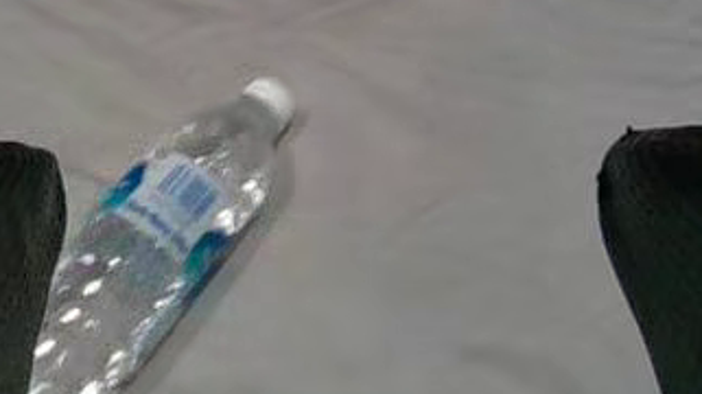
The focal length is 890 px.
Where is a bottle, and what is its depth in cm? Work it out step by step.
Location: (145, 252)
Edge pixels: (83, 225), (189, 307)
Span in the image = √((189 - 83)² + (307 - 225)²) = 134 px
Real span ≈ 5.7 cm
Distance from the camera = focal length × real span / span in the image = 890 × 5.7 / 134 = 37.9 cm
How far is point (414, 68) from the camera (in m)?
0.463
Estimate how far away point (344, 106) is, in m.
0.449
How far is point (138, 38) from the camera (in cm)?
49.6
